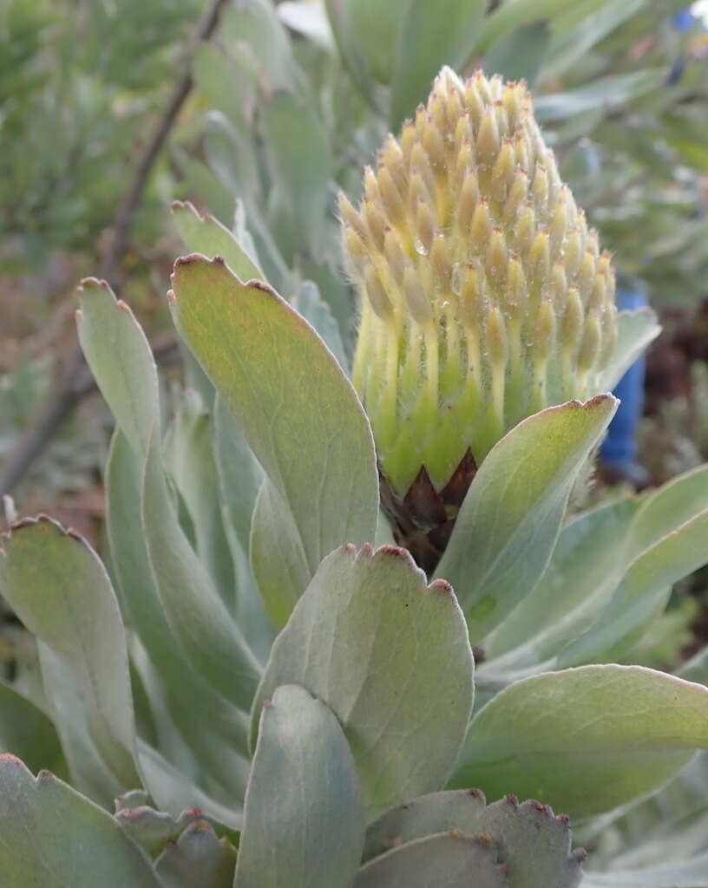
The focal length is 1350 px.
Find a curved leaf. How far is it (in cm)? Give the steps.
Pixel: (283, 411)
Edge pixels: (213, 262), (344, 542)
Apparent size = sqrt((344 - 213)^2 + (542 - 262)^2) = 309 px
Physical size ≈ 6.0 cm
Distance = focal length * physical size / apparent size = 1350 * 6.0 / 309 = 26.2 cm
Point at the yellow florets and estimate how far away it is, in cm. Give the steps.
Pixel: (472, 282)
Edge pixels: (443, 484), (482, 75)
Apparent size = sqrt((482 - 443)^2 + (484 - 75)^2) = 411 px
Physical size ≈ 8.9 cm
Distance = focal length * physical size / apparent size = 1350 * 8.9 / 411 = 29.2 cm
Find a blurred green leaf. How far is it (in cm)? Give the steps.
Pixel: (119, 362)
Edge pixels: (88, 278), (146, 450)
Apparent size = sqrt((146 - 88)^2 + (450 - 278)^2) = 182 px
Physical size ≈ 3.9 cm
Distance = focal length * physical size / apparent size = 1350 * 3.9 / 182 = 28.9 cm
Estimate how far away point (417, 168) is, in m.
0.294
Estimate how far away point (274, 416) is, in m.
0.266
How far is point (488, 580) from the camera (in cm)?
29.9
